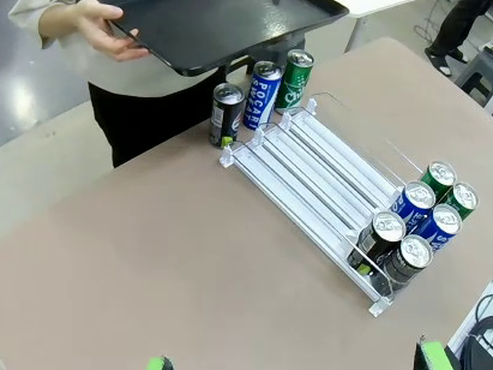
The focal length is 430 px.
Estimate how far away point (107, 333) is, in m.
0.574
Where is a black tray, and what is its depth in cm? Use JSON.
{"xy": [198, 17], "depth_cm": 66.4}
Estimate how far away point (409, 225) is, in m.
0.648
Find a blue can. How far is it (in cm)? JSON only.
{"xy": [414, 203], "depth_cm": 61.9}
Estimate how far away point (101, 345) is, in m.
0.565
